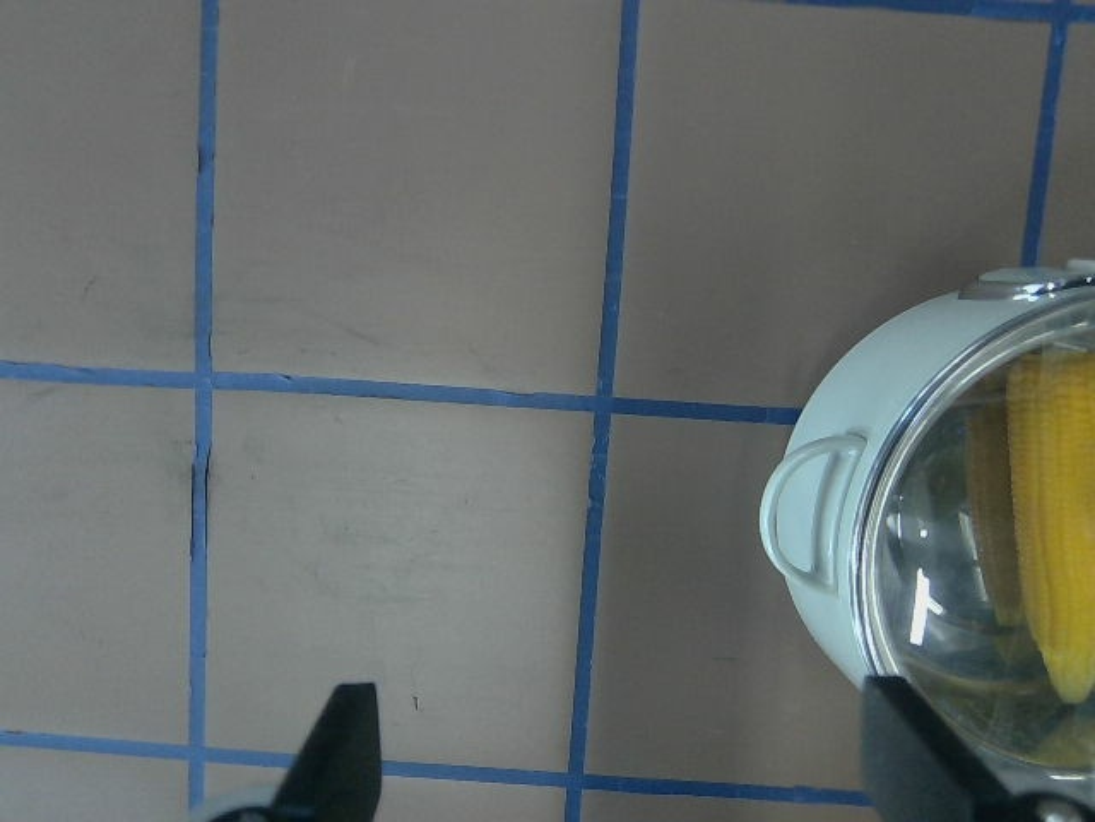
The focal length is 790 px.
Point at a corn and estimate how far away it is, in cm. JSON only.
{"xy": [986, 420], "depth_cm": 42.2}
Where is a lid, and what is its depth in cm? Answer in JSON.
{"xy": [976, 574], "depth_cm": 43.3}
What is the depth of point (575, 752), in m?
0.494
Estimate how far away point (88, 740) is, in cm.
49.9
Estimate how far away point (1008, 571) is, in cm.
42.9
